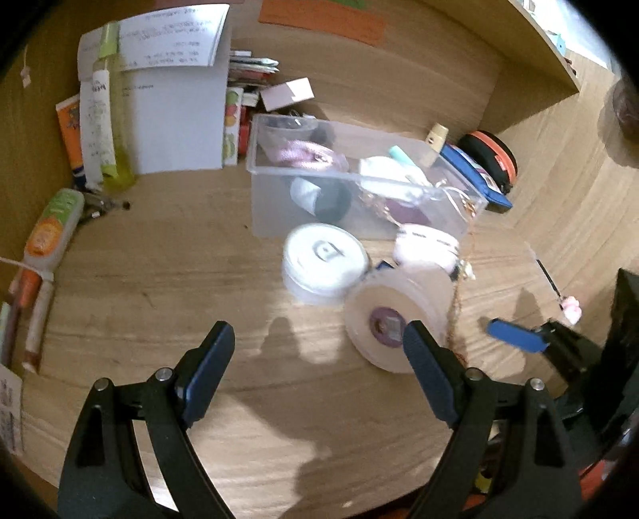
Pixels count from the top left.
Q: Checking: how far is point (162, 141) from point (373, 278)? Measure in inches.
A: 11.7 inches.
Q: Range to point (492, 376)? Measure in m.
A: 0.164 meters.
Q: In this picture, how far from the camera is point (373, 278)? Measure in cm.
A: 14.3 centimeters.
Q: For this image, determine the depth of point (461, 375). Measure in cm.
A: 6.7 centimeters.
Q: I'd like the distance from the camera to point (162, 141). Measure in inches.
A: 9.4 inches.
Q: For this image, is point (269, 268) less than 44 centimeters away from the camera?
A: Yes.
